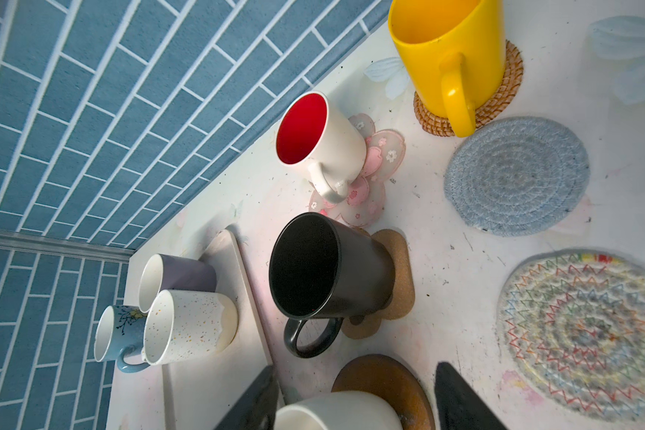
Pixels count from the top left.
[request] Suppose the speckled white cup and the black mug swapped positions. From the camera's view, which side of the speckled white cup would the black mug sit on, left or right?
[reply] left
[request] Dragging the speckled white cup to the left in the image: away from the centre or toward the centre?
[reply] away from the centre
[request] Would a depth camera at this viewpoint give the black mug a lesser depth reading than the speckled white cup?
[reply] yes
